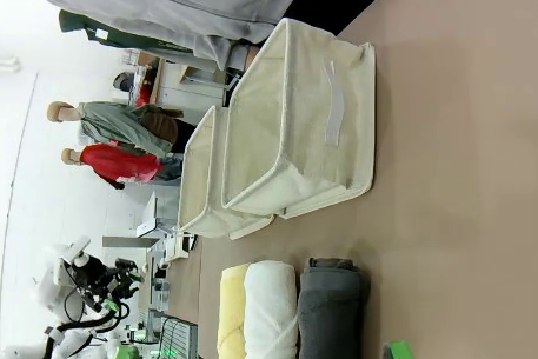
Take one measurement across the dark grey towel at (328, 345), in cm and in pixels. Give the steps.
Real size: about 7.2 cm
Edge pixels: (300, 345), (359, 347)
Apparent size = sqrt((359 - 300)^2 + (347 - 345)^2) = 59 px
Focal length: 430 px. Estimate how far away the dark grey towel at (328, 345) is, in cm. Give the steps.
Distance from the camera = focal length * real size / apparent size = 430 * 7.2 / 59 = 52.5 cm
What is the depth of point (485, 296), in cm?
34.7
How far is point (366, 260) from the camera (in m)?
0.53
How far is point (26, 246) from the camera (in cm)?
487.8
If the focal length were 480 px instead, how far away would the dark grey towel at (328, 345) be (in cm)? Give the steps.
Distance from the camera = focal length * real size / apparent size = 480 * 7.2 / 59 = 58.6 cm
